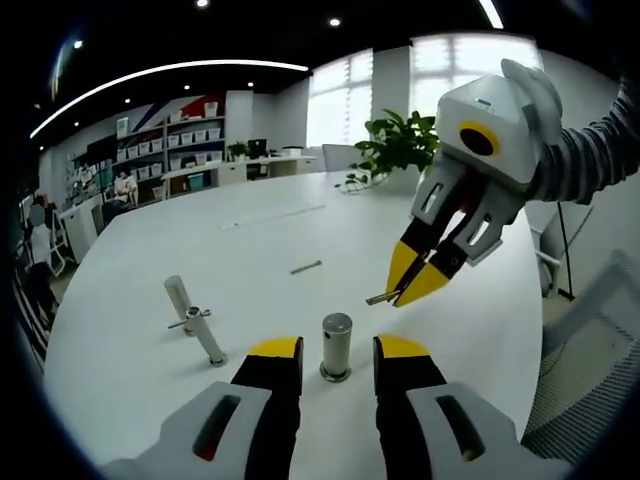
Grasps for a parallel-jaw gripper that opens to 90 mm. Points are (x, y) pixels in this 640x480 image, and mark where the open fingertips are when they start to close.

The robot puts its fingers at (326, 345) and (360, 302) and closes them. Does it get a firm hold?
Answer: No

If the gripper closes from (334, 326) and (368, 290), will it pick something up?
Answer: No

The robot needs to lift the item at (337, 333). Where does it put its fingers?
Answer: [[312, 337], [361, 360]]

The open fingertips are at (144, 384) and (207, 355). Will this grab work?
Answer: No

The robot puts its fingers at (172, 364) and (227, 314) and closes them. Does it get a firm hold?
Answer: Yes

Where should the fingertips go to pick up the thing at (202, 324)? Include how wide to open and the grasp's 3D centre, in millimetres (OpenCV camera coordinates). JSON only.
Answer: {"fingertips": [[200, 358], [207, 320]], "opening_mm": 43, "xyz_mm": [-108, 77, 140]}

